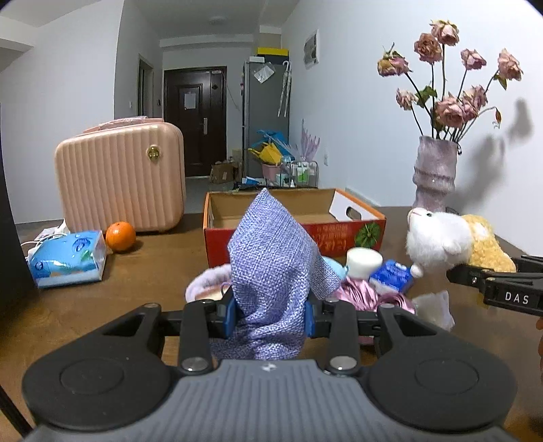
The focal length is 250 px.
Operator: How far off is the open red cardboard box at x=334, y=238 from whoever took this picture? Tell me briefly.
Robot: About 43.3 centimetres from the camera.
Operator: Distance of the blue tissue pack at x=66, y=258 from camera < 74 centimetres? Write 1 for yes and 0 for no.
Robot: 1
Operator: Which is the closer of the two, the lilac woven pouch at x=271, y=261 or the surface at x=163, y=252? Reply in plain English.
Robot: The lilac woven pouch at x=271, y=261, by the look of it.
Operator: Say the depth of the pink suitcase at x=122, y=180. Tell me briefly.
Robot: About 46.0 centimetres.
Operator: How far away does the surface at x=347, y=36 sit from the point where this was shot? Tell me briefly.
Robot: Maybe 131.9 centimetres.
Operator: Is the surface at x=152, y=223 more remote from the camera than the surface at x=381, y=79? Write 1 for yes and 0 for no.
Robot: 0
